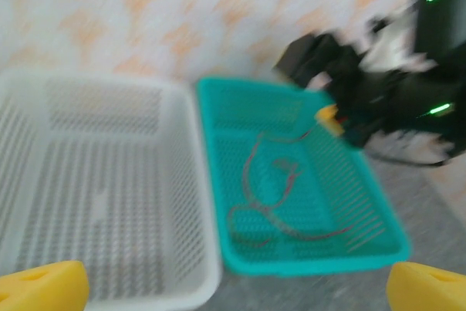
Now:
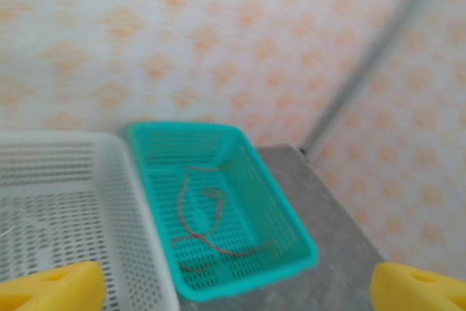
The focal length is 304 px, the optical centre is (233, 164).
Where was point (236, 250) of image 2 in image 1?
[304, 232]
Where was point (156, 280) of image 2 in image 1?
[198, 242]
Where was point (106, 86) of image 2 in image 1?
[177, 31]
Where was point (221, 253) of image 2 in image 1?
[284, 231]
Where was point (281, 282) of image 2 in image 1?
[356, 280]
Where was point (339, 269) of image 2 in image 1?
hidden
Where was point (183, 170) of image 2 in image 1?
[255, 137]
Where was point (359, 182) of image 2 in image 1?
out of view
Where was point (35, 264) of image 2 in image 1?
[91, 207]
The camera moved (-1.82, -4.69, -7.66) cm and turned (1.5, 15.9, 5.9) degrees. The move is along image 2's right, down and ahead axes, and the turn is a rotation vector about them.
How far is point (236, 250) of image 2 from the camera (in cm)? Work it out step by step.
In image 1: (304, 232)
Lens distortion: small
With the camera's turn undone = (304, 232) rotated by (-1.5, -15.9, -5.9) degrees = (226, 235)
Disparity in y = 235 − 250 = -15 px
Pixels from centre = 235 − 164 = 71 px
Depth = (focal length × move down − pixels from centre × move ahead) ÷ disparity = (304 × (-4.69) − 71 × (-7.66)) ÷ (-15) = (-1425.76 − (-543.86)) ÷ (-15) = -881.9 ÷ (-15) = 58.8 cm
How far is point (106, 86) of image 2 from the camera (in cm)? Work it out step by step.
In image 1: (177, 31)
Lens distortion: small
With the camera's turn undone = (177, 31) rotated by (-1.5, -15.9, -5.9) degrees = (69, 39)
Disparity in y = 39 − 86 = -47 px
Pixels from centre = 39 − 164 = -125 px
Depth = (focal length × move down − pixels from centre × move ahead) ÷ disparity = (304 × (-4.69) − (-125) × (-7.66)) ÷ (-47) = (-1425.76 − 957.5) ÷ (-47) = -2383.26 ÷ (-47) = 50.7 cm
